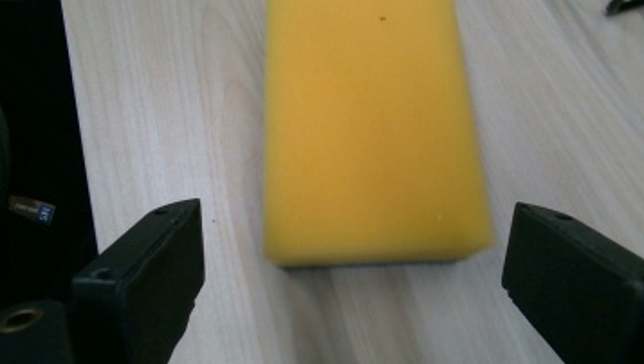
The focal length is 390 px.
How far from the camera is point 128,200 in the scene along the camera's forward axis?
0.160 metres

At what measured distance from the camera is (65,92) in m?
0.289

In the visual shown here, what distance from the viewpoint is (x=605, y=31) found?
0.177m

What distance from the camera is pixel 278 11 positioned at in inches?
5.74

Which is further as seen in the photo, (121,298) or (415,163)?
(415,163)

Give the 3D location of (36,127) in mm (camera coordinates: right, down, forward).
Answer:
(-209, -40, 282)

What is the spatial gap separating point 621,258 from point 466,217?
0.173ft

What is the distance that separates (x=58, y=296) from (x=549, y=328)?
289 millimetres

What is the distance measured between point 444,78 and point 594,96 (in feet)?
0.262

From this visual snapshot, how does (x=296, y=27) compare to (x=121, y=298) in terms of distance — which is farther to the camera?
(x=296, y=27)

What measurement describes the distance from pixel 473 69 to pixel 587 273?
12.3 cm

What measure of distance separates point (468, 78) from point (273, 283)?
12.0 cm

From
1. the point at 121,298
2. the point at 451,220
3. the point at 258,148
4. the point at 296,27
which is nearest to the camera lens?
the point at 121,298

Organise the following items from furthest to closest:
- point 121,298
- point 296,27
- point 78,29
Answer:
point 78,29, point 296,27, point 121,298

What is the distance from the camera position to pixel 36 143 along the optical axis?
0.279 metres

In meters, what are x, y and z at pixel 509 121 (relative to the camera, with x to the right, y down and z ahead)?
(0.078, -0.025, 0.165)

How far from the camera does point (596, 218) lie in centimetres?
15.1

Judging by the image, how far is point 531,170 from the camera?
0.518ft

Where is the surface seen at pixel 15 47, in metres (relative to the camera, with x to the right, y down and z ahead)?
(-0.237, -0.104, 0.298)

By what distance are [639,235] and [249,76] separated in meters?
0.169

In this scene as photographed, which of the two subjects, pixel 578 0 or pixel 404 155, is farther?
pixel 578 0

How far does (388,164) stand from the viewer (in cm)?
12.6

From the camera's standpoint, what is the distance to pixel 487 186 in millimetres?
157
